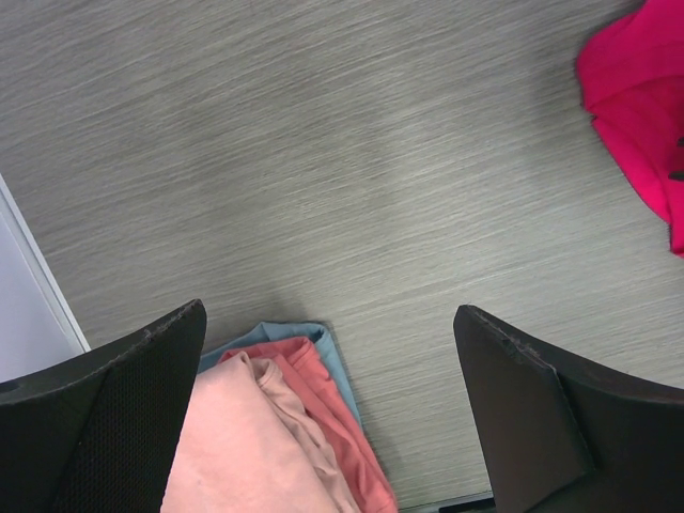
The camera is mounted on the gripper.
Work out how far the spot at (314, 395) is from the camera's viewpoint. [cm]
around 36.1cm
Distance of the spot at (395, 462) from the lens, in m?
around 0.422m
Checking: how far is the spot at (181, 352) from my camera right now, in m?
around 0.126m
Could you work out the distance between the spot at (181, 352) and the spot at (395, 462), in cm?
around 36.0cm
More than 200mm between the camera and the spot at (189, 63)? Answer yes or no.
yes
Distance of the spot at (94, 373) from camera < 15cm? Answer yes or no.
yes
